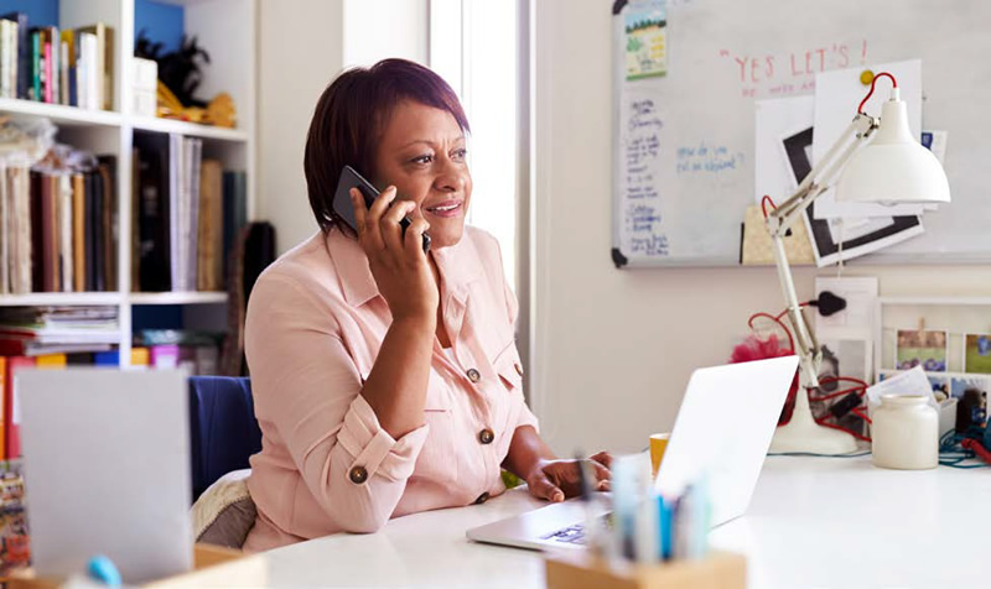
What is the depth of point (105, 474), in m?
0.677
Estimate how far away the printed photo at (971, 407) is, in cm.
197.2
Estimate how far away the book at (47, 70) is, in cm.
268.2
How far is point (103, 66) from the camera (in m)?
2.797
